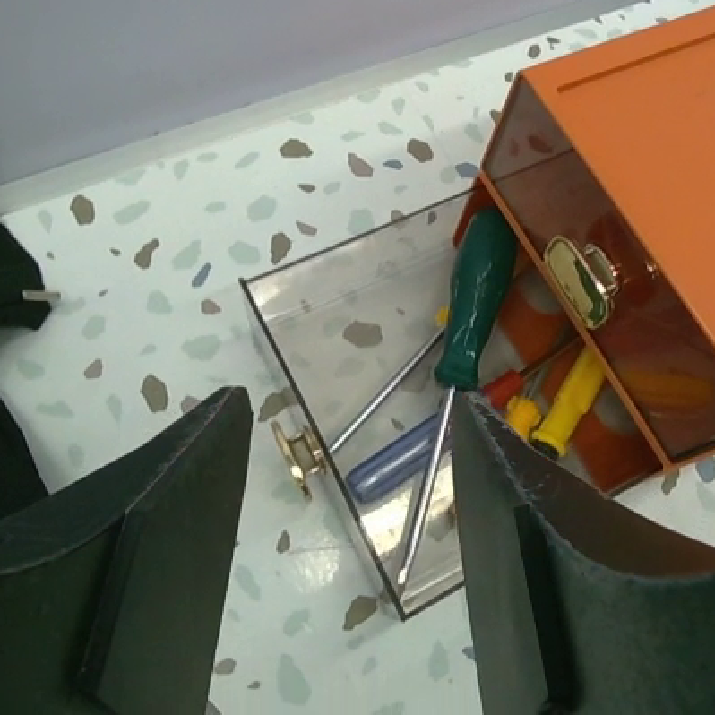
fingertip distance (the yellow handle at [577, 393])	23.6 cm
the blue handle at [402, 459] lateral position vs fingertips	right: 1.6 cm
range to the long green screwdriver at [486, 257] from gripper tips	21.6 cm
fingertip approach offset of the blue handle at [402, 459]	8.1 cm
